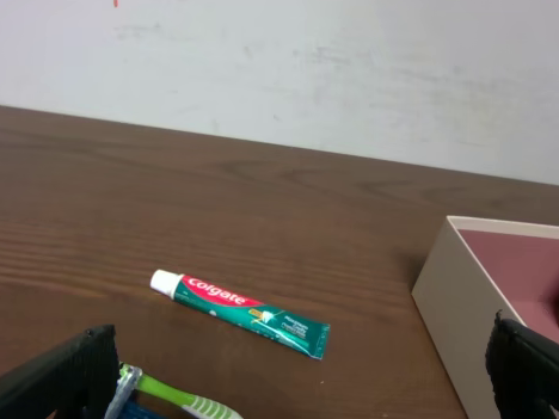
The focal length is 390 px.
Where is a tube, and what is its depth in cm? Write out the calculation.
Pixel: (264, 319)
Edges: (150, 281), (325, 343)
Span in pixels = sqrt((325 - 150)**2 + (343 - 281)**2) = 186 px
Physical span ~ 14.6 cm
Depth = focal length * physical span / span in pixels = 390 * 14.6 / 186 = 30.6 cm
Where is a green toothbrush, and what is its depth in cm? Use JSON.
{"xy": [153, 387], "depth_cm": 24.3}
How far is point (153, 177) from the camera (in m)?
0.47
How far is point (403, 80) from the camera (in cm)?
56.5
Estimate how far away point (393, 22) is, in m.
0.52
